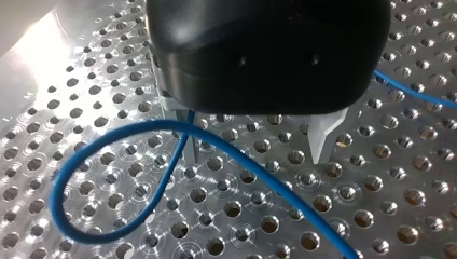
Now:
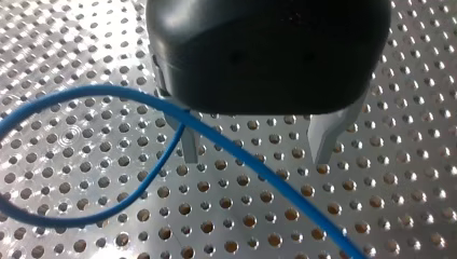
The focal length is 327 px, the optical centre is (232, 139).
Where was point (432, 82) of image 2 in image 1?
out of view
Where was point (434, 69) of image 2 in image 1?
out of view
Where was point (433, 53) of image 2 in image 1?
out of view
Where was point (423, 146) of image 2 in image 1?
out of view
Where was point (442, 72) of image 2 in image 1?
out of view
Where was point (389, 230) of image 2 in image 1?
out of view
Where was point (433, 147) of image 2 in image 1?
out of view
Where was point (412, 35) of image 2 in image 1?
out of view
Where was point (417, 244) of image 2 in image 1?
out of view
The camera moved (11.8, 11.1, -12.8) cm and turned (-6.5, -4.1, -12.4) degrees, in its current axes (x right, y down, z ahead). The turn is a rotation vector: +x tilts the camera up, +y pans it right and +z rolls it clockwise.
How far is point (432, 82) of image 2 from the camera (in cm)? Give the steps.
Same point in image 1: out of view, so can't triangulate
Estimated depth ≈ 25.6 cm
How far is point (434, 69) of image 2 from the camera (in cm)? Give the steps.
Same point in image 1: out of view, so can't triangulate
Estimated depth ≈ 26.1 cm
